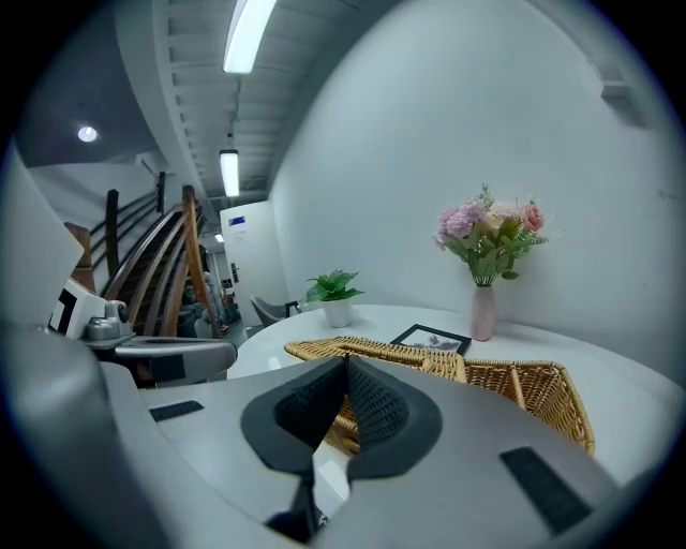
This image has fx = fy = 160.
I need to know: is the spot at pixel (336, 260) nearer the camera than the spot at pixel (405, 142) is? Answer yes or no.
No.
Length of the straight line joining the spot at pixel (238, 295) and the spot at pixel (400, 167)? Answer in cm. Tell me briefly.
Roughly 290.4 cm in a straight line.
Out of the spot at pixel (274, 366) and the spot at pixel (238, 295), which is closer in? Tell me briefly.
The spot at pixel (274, 366), I think.
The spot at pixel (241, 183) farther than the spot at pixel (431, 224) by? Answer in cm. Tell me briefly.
It's 190.9 cm farther away.
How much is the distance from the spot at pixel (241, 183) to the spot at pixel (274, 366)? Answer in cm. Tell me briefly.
Roughly 325.2 cm in a straight line.
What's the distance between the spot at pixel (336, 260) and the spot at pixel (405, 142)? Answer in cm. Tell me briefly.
It comes to 73.3 cm.
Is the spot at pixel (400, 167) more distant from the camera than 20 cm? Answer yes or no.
Yes.
